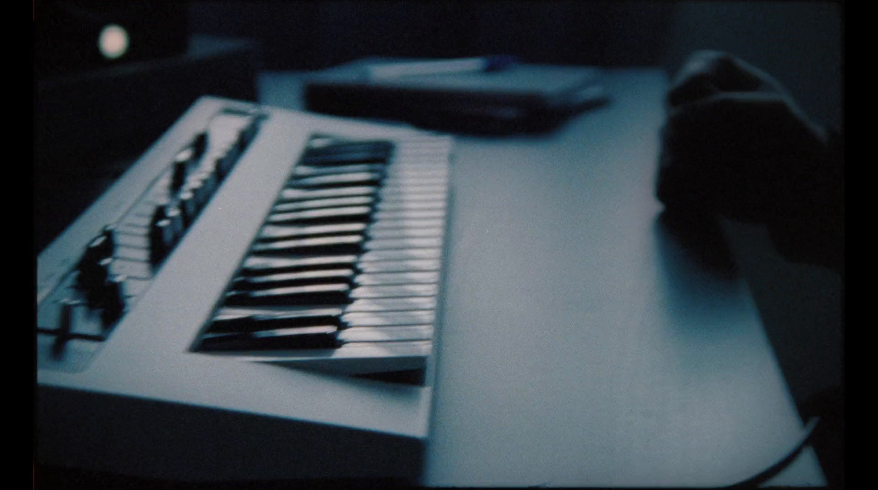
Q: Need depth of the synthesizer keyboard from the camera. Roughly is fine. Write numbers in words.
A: five hundred fourteen millimetres
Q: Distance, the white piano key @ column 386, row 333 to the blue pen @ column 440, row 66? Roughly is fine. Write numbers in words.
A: five hundred eight millimetres
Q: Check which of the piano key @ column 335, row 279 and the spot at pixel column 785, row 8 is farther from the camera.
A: the spot at pixel column 785, row 8
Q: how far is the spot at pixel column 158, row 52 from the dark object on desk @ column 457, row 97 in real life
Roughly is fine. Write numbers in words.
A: two hundred twenty-three millimetres
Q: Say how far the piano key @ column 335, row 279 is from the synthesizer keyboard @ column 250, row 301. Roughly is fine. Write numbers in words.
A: forty-one millimetres
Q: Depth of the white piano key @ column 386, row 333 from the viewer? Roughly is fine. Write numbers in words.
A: four hundred eighty-eight millimetres
